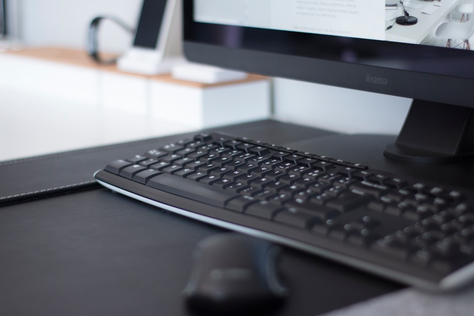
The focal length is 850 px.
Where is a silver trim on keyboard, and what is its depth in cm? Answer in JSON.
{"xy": [299, 245], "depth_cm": 79.9}
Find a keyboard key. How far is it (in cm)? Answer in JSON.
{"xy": [191, 189], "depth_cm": 88.4}
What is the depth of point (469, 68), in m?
0.905
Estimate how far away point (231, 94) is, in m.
1.299
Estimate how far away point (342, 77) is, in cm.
101.1
